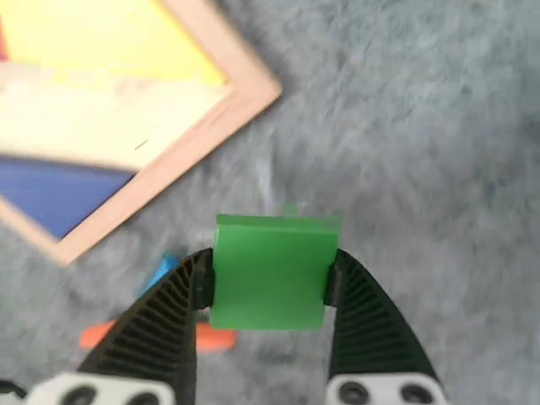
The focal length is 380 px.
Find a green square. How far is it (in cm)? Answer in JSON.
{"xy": [270, 267], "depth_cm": 12.0}
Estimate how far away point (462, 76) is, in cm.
12.8
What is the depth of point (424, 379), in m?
0.076
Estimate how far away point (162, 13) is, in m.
0.117
